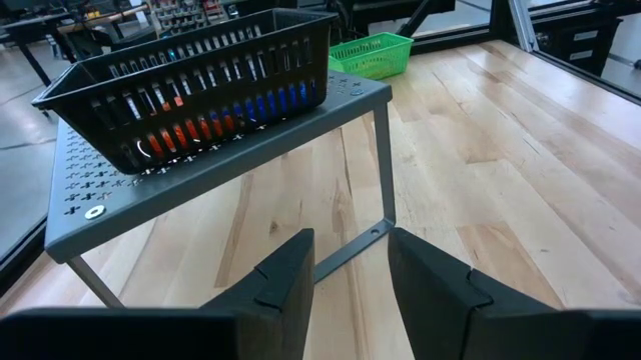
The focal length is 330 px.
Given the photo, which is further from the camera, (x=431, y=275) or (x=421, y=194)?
(x=421, y=194)

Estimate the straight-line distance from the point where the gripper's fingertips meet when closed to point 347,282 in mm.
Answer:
160

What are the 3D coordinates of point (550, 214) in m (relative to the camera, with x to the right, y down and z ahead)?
(0.193, 0.027, 0.274)

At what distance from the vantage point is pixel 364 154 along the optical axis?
400 millimetres

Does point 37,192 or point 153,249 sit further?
point 37,192

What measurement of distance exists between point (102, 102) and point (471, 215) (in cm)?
28.1

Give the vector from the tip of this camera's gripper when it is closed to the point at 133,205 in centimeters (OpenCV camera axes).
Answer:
(-10.3, -0.8, 4.8)

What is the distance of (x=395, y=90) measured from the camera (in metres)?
0.552

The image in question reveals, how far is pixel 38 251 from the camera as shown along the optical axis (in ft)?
1.230

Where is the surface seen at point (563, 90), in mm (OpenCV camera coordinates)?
(337, -131, 451)

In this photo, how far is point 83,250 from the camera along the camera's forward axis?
15.2 cm

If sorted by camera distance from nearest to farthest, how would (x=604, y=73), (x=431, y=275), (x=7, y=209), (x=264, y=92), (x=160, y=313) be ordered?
(x=160, y=313)
(x=431, y=275)
(x=264, y=92)
(x=604, y=73)
(x=7, y=209)

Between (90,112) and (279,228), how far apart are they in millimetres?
205

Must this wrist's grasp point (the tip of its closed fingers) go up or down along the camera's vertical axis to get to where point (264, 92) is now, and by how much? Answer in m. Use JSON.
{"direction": "up", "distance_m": 0.071}

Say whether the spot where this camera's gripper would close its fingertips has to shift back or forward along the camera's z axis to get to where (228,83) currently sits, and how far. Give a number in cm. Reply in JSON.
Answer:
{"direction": "forward", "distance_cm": 6.2}

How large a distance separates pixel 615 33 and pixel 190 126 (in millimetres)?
895

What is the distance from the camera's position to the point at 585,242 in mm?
246

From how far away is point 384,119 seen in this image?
0.777 ft

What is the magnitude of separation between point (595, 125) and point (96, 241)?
484mm

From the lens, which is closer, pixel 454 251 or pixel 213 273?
pixel 454 251

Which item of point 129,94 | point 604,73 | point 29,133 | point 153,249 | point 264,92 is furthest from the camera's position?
point 29,133

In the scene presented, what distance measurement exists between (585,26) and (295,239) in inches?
33.70

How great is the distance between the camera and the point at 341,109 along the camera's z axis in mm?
209

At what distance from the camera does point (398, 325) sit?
222 mm

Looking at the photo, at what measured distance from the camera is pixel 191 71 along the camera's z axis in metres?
0.160

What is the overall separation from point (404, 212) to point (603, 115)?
29.1 centimetres

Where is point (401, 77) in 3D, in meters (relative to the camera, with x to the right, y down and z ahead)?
(0.144, -0.196, 0.600)
